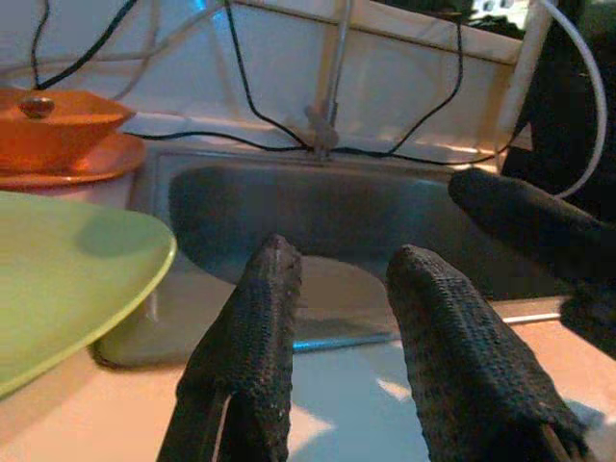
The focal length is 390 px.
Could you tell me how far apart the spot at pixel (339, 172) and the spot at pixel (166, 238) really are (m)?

0.385m

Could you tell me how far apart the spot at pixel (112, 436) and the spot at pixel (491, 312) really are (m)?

0.144m

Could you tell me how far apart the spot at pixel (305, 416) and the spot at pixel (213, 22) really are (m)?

0.521m

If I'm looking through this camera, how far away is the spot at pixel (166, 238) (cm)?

23.0cm

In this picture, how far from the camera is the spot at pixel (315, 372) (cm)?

19.4cm

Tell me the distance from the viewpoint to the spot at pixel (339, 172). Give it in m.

0.581m

